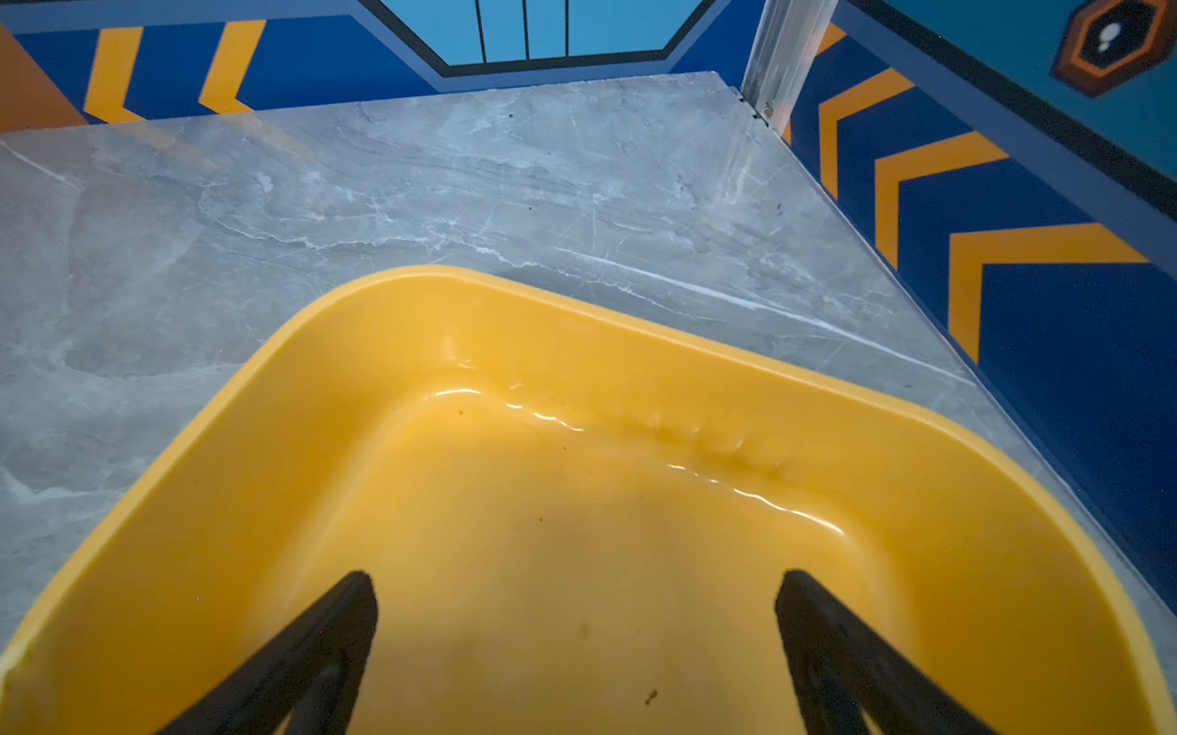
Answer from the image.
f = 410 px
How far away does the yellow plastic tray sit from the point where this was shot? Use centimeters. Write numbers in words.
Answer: Seventeen centimetres.
